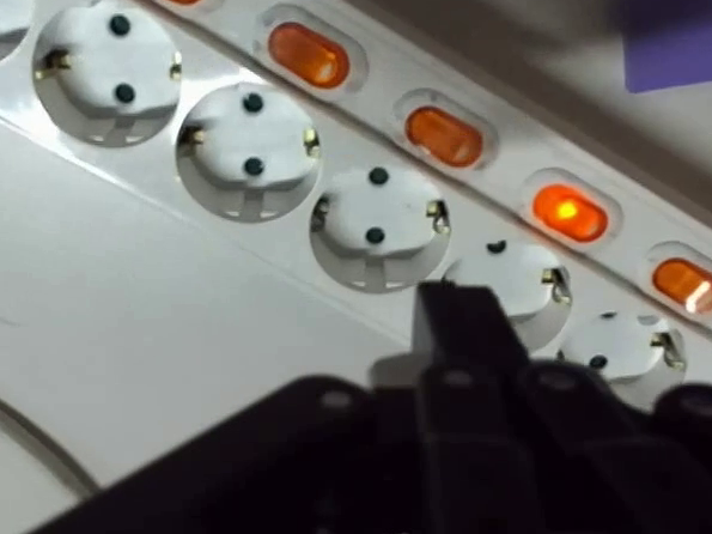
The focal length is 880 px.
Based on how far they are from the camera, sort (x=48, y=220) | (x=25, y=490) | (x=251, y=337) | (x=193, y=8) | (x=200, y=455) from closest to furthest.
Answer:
(x=200, y=455) → (x=193, y=8) → (x=48, y=220) → (x=251, y=337) → (x=25, y=490)

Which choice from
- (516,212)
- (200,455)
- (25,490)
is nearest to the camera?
(200,455)

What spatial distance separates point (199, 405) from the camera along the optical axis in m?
0.316

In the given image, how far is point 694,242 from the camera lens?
9.91 inches

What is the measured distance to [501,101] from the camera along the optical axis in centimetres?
23.4

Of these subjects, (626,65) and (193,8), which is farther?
(626,65)

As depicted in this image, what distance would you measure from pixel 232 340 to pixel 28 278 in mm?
72

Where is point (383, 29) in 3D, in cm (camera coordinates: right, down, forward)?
(0.7, -6.1, 22.5)

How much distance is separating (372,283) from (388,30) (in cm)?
7.3

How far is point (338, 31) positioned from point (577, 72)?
0.082m

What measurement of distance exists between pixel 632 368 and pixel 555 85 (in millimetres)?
90

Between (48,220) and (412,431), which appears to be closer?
(412,431)

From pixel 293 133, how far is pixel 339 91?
23 millimetres

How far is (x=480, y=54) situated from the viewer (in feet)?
0.858

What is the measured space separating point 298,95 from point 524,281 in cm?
8.8

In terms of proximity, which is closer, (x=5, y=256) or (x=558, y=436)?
(x=558, y=436)

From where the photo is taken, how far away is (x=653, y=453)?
0.105 metres

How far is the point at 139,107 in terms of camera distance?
9.62 inches

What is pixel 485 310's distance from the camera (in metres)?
0.158

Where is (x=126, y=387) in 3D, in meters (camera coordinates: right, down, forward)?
(-0.083, 0.043, 0.312)

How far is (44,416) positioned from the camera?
1.040 ft

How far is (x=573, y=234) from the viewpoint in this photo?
0.248 metres

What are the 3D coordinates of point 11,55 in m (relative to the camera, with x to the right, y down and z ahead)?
(-0.089, -0.054, 0.220)
